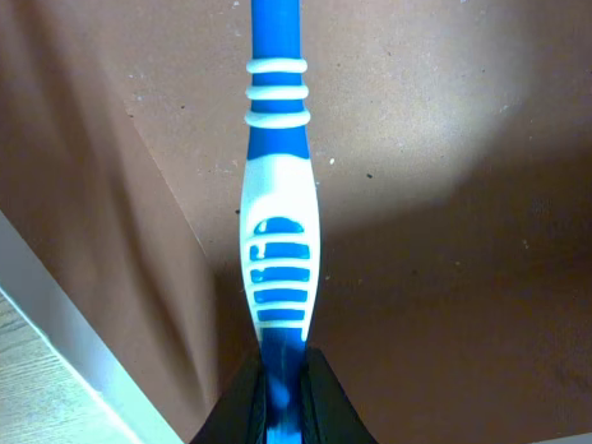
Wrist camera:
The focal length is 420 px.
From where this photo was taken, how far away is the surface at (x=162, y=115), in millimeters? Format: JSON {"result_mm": 157}
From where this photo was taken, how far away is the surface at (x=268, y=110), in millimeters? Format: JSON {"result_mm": 73}
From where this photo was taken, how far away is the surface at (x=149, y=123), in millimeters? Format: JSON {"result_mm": 159}
